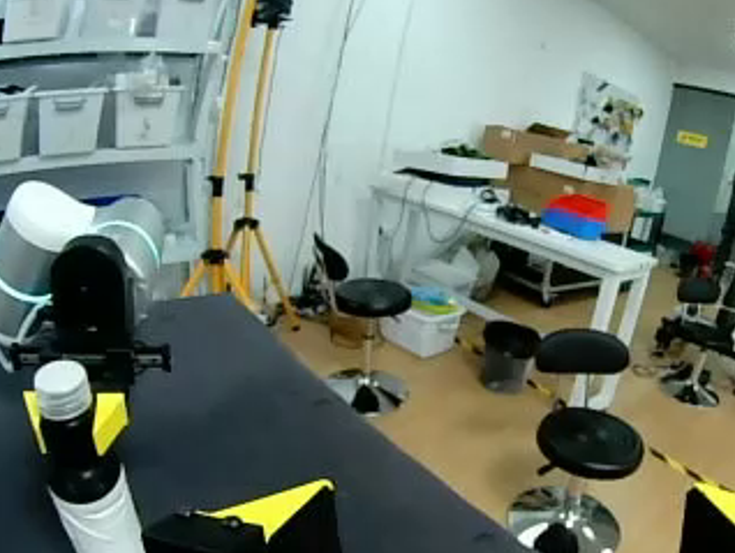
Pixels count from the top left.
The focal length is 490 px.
(1) depth check: the surface at 576,61 vs the surface at 181,355, which is farther
Answer in a sentence.
Solution: Looking at the surface at 576,61 and the surface at 181,355, the one further back is the surface at 576,61.
(2) Let me know whether the surface at 618,551 is farther from the camera than 2 m.
Solution: no
(3) Of the two, the surface at 717,153 and the surface at 696,366, which one is farther back? Answer in a sentence.
Solution: In this photo, of the surface at 717,153 and the surface at 696,366, the more distant one is the surface at 717,153.
(4) What's the camera's distance to the surface at 329,156? Round it. Answer in a sentence.
Solution: The distance between the lens and the surface at 329,156 is 2.7 m.
(5) At what distance from the camera does the surface at 613,8 appear? Round it. Answer in a sentence.
Solution: The range from the camera to the surface at 613,8 is 3.3 m.
(6) Distance, the surface at 717,153 to the surface at 329,156? Round it. Answer in a sentence.
Solution: Taking depth into account, the surface at 717,153 and the surface at 329,156 are 4.0 m apart.
(7) Any idea how far the surface at 696,366 is from the surface at 613,8? Round it. Answer in a sentence.
Solution: Measured point to point, the surface at 696,366 and the surface at 613,8 are 3.1 m apart.
